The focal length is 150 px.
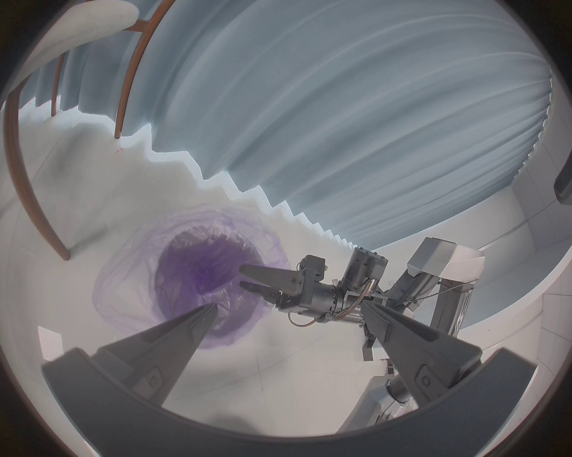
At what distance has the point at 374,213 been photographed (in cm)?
107.1

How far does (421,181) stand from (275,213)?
3.018ft

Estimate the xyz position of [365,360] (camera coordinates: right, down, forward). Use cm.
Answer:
(70.7, 116.6, 100.6)

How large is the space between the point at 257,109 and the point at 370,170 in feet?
1.870

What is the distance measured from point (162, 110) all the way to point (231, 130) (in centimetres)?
24.0

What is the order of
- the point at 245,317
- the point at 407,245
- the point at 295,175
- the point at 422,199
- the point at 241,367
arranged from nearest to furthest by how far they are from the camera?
the point at 245,317 < the point at 241,367 < the point at 295,175 < the point at 422,199 < the point at 407,245

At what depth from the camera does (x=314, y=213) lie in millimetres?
1010

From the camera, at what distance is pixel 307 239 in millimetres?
1014

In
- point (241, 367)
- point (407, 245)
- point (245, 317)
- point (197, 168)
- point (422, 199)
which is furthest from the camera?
point (407, 245)

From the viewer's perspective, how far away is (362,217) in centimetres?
110.7

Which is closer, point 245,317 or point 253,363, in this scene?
point 245,317

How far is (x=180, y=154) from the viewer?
504 mm

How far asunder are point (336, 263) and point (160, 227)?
1257 millimetres

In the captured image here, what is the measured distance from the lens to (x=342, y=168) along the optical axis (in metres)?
0.590

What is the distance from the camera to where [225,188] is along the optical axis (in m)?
0.640

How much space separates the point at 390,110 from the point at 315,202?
0.571m

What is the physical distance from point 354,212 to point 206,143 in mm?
972

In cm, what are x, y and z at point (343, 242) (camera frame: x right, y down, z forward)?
(62.4, 14.4, 160.1)

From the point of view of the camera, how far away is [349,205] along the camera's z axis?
0.938 meters

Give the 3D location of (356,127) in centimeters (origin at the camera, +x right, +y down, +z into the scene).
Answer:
(26.5, -38.2, 48.4)

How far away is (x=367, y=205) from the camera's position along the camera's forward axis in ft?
3.124

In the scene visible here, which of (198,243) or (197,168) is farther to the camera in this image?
(197,168)

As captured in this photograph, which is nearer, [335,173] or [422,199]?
[335,173]
